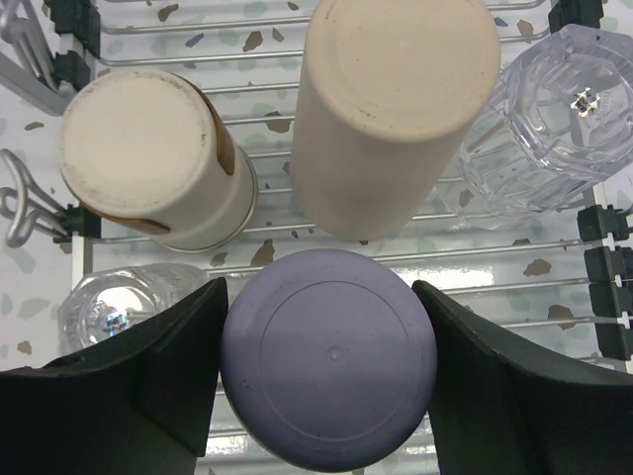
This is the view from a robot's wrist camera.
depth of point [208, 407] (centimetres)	12
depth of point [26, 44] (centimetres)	18
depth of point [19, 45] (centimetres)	17
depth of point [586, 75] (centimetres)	16
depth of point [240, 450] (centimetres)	26
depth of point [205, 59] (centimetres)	30
